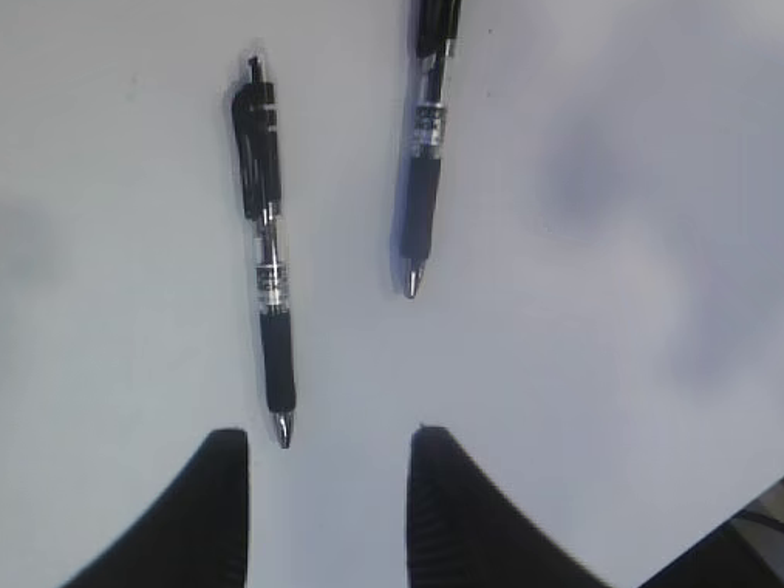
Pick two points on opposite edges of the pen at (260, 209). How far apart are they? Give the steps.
True size ≈ 14.2 cm
Endpoints: (250, 61), (277, 437)
Size in pixels = √((277 − 250)² + (437 − 61)²) = 377 px
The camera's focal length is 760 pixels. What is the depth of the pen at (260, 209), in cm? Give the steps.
Depth = focal length × true size / size in pixels = 760 × 14.2 / 377 = 28.6 cm
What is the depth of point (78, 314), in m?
0.286
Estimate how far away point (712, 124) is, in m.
0.304
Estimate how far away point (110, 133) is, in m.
0.278
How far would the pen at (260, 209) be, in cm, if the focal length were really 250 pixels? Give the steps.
Depth = focal length × true size / size in pixels = 250 × 14.2 / 377 = 9.4 cm
